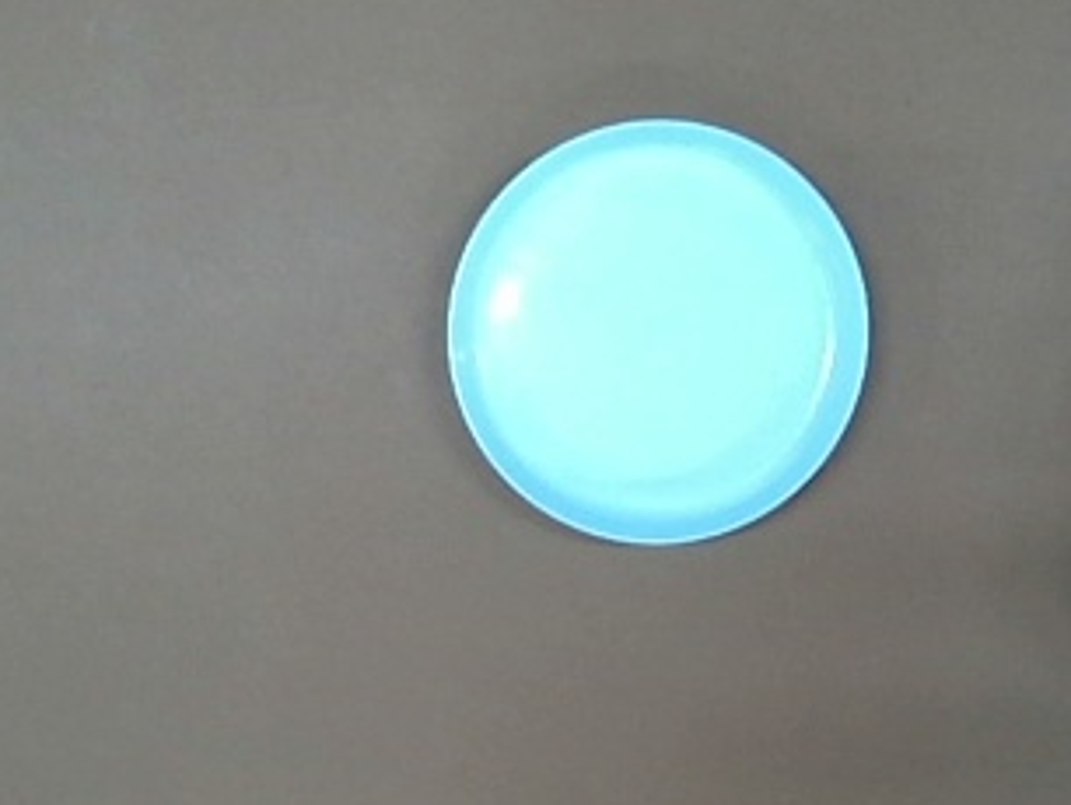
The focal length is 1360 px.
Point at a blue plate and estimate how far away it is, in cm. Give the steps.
Location: (656, 299)
Edge pixels: (658, 120), (658, 544)
Size in pixels = 544 - 120 = 424 px
True size ≈ 18.6 cm
Depth = focal length · true size / size in pixels = 1360 · 18.6 / 424 = 59.7 cm
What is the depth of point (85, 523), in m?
0.637
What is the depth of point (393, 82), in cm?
60.7
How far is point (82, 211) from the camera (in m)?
0.619
